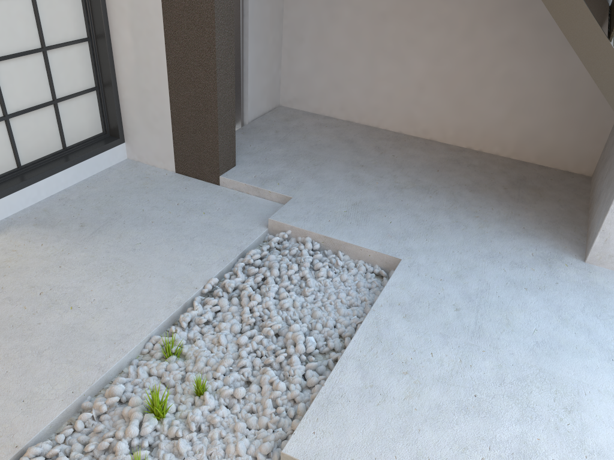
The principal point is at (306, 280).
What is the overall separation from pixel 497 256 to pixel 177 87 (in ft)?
6.15

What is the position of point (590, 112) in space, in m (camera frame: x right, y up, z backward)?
(1.72, 1.02, -3.22)

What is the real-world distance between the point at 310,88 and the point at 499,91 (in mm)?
1335

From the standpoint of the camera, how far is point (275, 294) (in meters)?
2.30

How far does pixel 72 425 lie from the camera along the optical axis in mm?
1681

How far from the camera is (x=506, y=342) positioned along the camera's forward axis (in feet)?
6.66

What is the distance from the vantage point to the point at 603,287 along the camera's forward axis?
2.38 meters

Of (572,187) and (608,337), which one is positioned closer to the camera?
(608,337)

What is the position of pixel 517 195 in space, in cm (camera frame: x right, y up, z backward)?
(123, 49, -309)

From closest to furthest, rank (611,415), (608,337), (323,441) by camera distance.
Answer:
(323,441) → (611,415) → (608,337)

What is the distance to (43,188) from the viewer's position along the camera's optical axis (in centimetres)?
277

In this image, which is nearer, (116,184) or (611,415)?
(611,415)

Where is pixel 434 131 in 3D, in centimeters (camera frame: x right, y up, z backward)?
(89, 104, -369)

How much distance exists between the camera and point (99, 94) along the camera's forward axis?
3029 millimetres

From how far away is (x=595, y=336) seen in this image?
2.10 m

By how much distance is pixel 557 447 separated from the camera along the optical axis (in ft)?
5.40

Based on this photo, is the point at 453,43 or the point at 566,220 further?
the point at 453,43

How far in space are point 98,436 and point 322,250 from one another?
1371 millimetres

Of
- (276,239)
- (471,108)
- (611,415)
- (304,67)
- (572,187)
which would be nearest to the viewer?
(611,415)

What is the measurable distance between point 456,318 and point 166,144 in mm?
1944

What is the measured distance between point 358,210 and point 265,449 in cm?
153

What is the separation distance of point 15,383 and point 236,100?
2.51m

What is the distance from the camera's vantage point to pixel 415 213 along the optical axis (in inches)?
111
